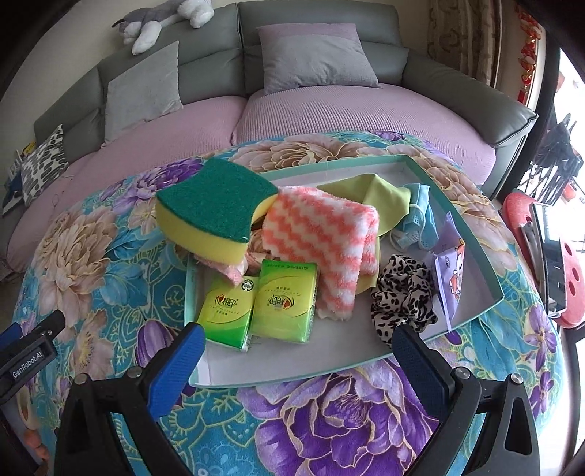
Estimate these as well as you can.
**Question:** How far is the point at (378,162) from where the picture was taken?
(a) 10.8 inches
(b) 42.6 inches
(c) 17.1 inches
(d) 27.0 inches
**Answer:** a

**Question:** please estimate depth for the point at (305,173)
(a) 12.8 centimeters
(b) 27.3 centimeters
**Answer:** b

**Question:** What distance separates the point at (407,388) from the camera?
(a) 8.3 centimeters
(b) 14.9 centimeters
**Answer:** b

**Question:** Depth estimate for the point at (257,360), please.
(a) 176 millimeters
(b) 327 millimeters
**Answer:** a

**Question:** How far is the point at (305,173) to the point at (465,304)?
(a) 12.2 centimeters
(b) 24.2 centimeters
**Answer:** b

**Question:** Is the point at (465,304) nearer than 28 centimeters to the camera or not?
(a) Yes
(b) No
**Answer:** a

